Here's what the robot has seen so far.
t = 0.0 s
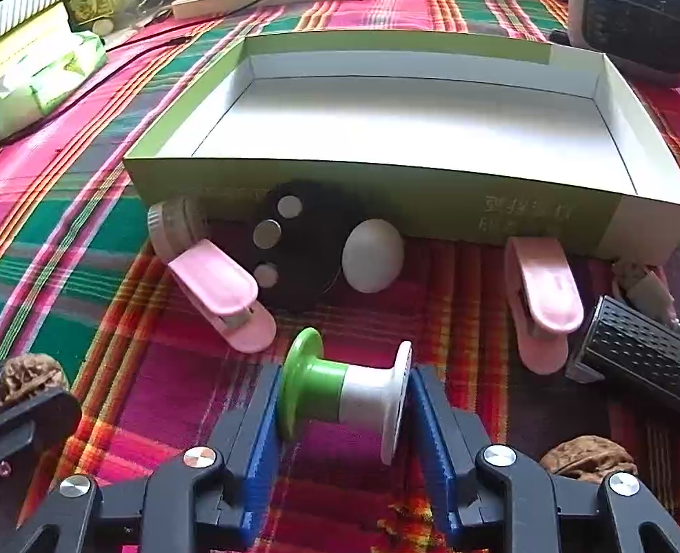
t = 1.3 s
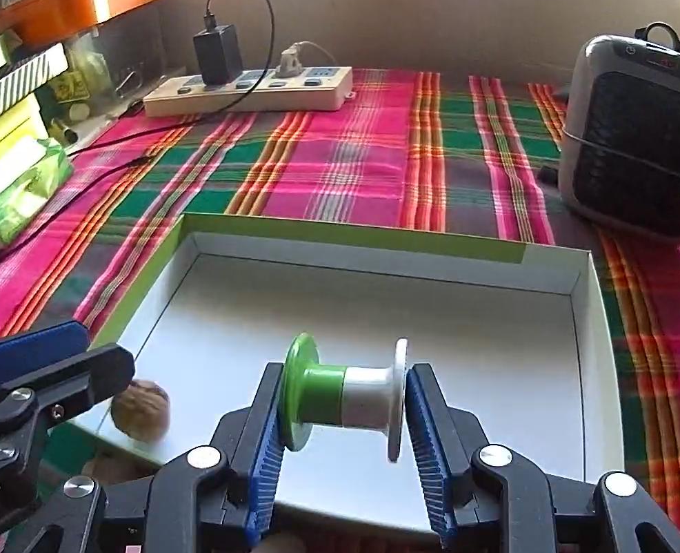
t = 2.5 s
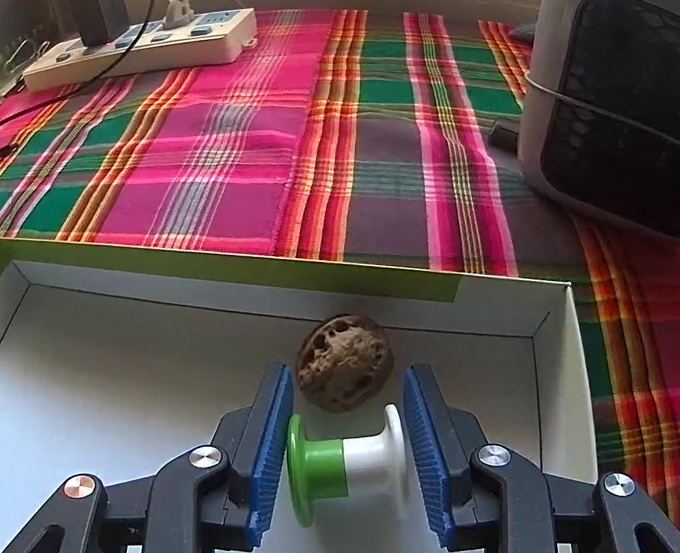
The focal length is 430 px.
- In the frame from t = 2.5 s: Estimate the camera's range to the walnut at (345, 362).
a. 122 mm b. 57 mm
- a
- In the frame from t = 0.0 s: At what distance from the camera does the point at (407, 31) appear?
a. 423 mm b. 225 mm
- b
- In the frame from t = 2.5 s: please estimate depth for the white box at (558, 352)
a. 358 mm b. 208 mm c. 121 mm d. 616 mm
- c
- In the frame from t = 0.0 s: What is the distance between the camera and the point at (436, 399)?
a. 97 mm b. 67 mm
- a
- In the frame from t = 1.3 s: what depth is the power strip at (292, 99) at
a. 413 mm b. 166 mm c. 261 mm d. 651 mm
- a
